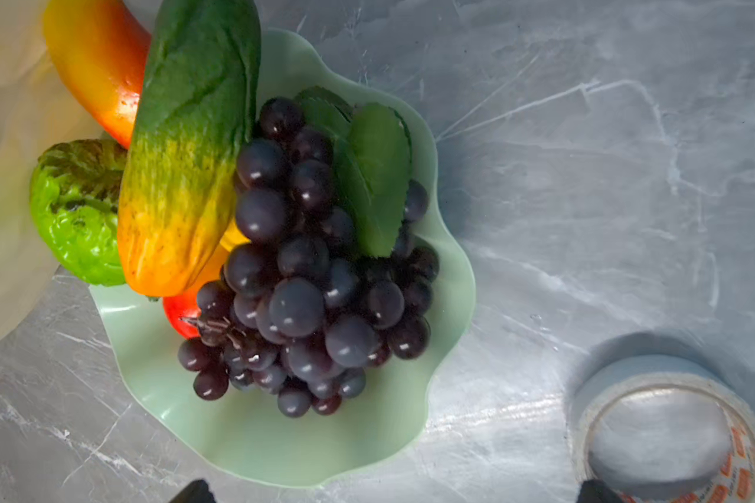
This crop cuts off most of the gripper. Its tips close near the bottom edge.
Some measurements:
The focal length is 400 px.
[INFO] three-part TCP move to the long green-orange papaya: left 7.4 centimetres; up 7.0 centimetres; forward 9.7 centimetres
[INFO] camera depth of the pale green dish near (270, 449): 23.8 centimetres
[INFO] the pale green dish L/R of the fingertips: left
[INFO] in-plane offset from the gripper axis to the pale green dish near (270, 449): left 7.5 centimetres; down 10.6 centimetres
